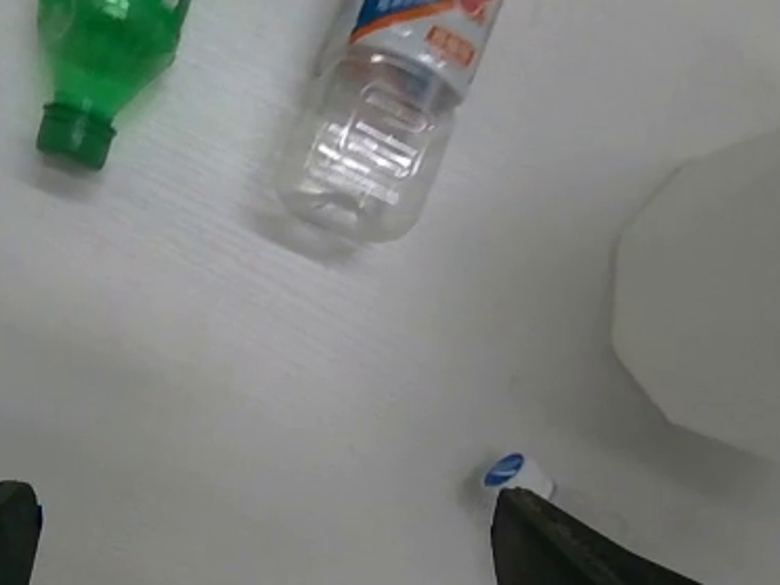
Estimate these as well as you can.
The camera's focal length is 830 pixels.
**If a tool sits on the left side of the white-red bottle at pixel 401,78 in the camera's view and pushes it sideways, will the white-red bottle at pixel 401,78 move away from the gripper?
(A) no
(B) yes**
B

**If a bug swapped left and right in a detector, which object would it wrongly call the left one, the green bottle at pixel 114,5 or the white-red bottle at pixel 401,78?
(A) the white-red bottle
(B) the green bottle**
A

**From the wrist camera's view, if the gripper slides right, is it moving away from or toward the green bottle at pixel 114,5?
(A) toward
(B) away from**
B

